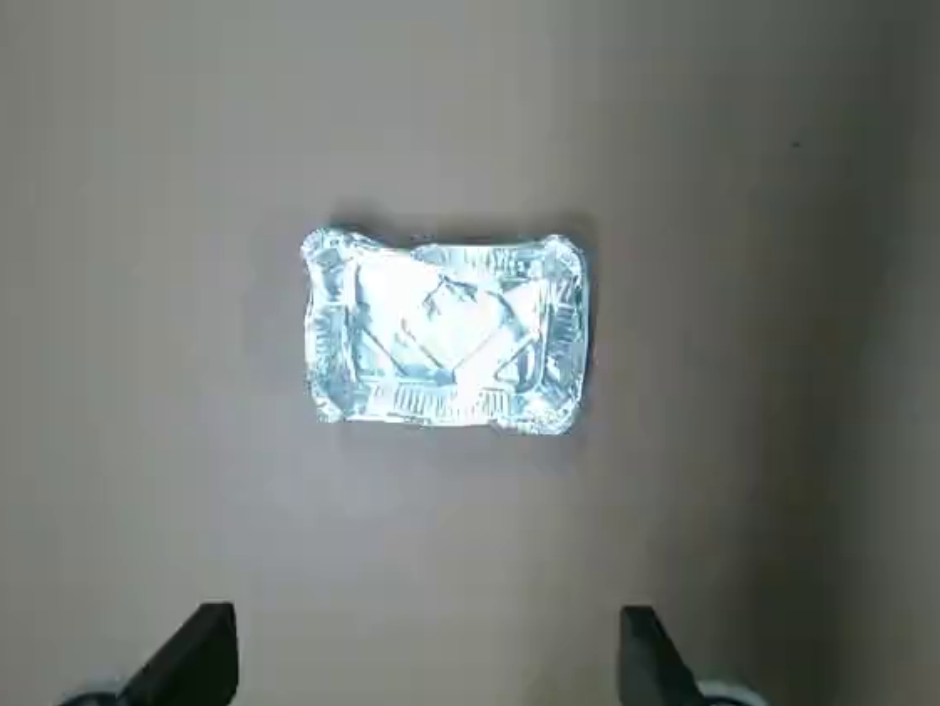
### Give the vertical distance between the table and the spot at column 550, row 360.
2.5 centimetres

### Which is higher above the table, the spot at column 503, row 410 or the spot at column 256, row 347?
the spot at column 503, row 410

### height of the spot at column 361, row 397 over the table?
4.1 centimetres

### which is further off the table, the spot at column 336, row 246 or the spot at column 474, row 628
the spot at column 336, row 246

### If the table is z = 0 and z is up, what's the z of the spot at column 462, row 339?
2.1 centimetres

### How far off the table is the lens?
56.7 centimetres

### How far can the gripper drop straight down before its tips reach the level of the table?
42.5 centimetres

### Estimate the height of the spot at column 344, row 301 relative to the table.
2.5 centimetres

